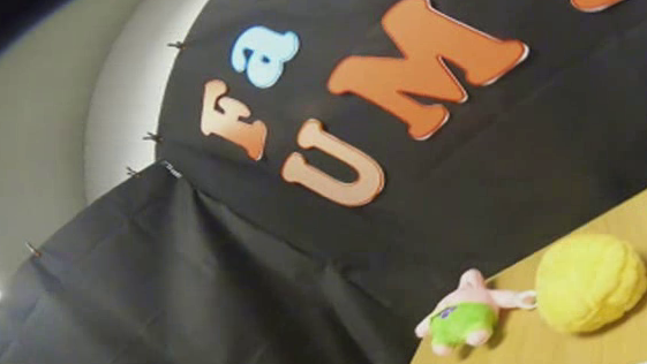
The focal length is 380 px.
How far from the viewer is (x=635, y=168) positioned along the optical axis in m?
0.57

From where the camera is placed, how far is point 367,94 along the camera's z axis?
0.85 meters

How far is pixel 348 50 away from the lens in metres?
0.82

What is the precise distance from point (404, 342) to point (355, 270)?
341 millimetres

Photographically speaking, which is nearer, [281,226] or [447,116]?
[447,116]

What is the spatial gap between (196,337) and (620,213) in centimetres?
114.0

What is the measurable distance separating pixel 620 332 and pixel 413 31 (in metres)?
0.72

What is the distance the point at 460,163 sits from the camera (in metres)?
0.81

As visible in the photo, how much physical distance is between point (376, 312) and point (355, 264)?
21.7cm

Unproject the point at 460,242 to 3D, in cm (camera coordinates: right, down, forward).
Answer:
(35.7, 17.7, 92.7)

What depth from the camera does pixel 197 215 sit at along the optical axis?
1245 millimetres

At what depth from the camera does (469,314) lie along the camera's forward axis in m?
0.56

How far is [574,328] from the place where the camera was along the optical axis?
0.34 metres

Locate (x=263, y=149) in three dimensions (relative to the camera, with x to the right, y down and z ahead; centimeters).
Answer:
(-17.9, -11.5, 110.5)

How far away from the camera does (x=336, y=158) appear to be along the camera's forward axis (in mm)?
990

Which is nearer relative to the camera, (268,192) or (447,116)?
(447,116)

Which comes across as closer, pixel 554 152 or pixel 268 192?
pixel 554 152
